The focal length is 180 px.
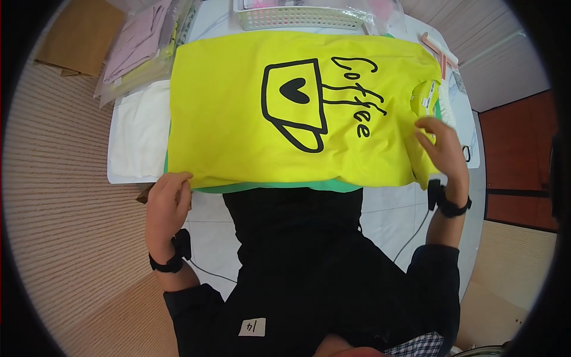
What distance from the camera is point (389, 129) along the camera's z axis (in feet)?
1.054

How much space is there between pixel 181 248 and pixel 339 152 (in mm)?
346

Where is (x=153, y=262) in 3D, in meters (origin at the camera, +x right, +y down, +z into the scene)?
(-0.222, 0.147, 0.227)

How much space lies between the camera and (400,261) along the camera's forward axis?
1.249 feet

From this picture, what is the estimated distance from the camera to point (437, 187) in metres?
0.270

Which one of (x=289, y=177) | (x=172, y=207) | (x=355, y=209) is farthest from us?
(x=355, y=209)

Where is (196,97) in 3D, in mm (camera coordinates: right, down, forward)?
(-174, -156, 312)

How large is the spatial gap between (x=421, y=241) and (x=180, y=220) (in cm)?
50.3

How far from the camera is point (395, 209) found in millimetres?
1087

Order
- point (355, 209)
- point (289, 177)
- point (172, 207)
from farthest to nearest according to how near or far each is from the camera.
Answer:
1. point (355, 209)
2. point (289, 177)
3. point (172, 207)

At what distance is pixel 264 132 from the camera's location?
330mm

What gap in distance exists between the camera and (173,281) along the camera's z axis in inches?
9.98

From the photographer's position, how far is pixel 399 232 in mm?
1098

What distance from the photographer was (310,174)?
30.9cm

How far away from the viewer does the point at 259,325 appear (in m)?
0.176

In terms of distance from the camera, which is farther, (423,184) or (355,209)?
(355,209)

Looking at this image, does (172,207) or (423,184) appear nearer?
(172,207)

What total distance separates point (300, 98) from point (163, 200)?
0.987 ft

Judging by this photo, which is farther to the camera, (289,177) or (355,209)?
(355,209)

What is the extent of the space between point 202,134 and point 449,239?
528 millimetres

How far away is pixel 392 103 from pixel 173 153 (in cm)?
47.5

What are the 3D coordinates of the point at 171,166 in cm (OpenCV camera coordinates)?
(-22.7, -2.0, 32.0)

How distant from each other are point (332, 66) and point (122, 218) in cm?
111.9
